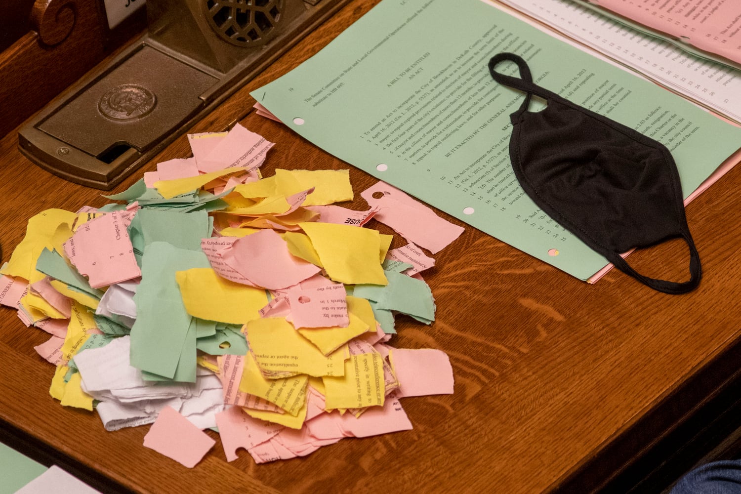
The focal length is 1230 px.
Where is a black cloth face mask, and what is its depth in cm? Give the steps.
Pixel: (598, 178)
Opposite edges: (489, 69), (700, 275)
Size in pixels = √((700 − 489)² + (275 − 69)²) = 295 px
Actual size ≈ 21.3 cm
Distance = focal length × actual size / size in pixels = 1230 × 21.3 / 295 = 88.8 cm
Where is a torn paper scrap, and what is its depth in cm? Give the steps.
Pixel: (410, 218)
Opposite edges: (365, 189), (450, 242)
Size in pixels = √((450 − 365)² + (242 − 189)²) = 100 px
Actual size ≈ 7.2 cm
Distance = focal length × actual size / size in pixels = 1230 × 7.2 / 100 = 88.6 cm
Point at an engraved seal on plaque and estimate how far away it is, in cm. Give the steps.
Pixel: (127, 102)
Opposite edges: (98, 105), (156, 99)
Size in pixels = √((156 − 98)² + (105 − 99)²) = 58 px
Actual size ≈ 4.5 cm
Distance = focal length × actual size / size in pixels = 1230 × 4.5 / 58 = 95.4 cm
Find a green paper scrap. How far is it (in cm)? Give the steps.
Pixel: (164, 314)
Opposite edges: (162, 376), (167, 243)
Size in pixels = √((167 − 162)² + (376 − 243)²) = 133 px
Actual size ≈ 8.6 cm
Distance = focal length × actual size / size in pixels = 1230 × 8.6 / 133 = 79.5 cm
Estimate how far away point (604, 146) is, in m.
0.894
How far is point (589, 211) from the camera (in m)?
0.871
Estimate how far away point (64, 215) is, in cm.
86.8
